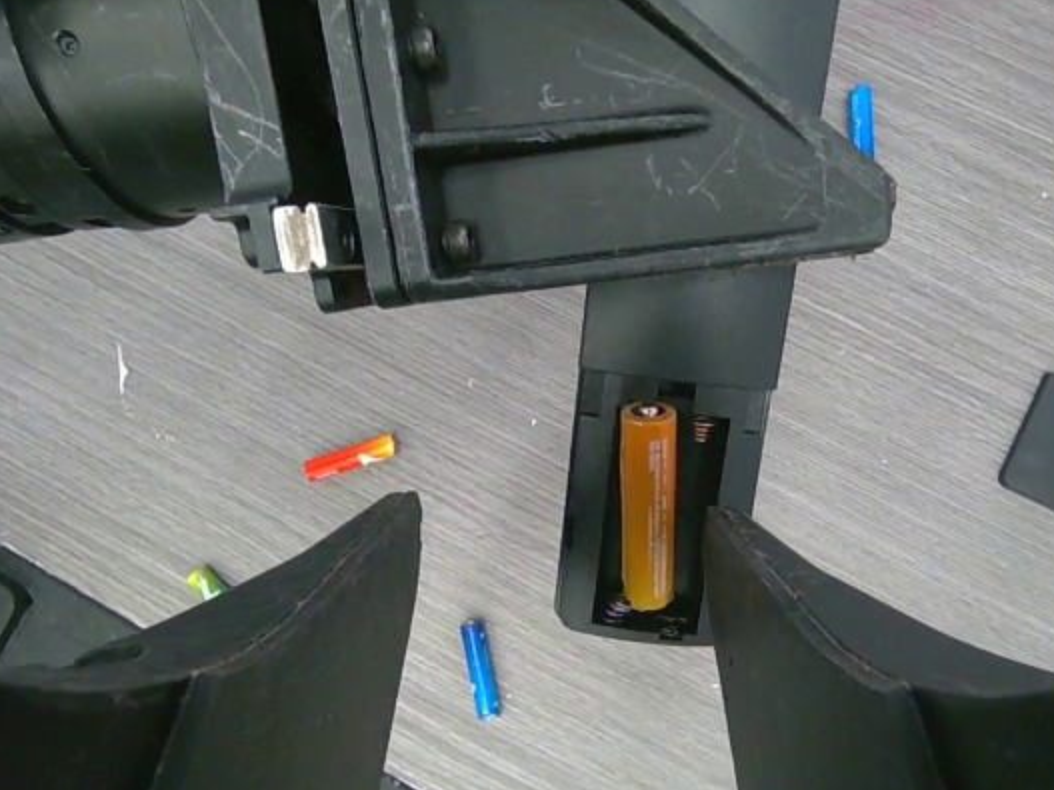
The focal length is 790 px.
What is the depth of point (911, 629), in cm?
8.8
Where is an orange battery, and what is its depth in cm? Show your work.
Location: (647, 425)
Opposite edges: (649, 403), (649, 611)
Span in the image = 611 - 403 = 208 px
True span ≈ 4.1 cm
Depth = focal length × true span / span in the image = 790 × 4.1 / 208 = 15.6 cm
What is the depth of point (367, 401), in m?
0.364
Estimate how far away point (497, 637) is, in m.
0.355
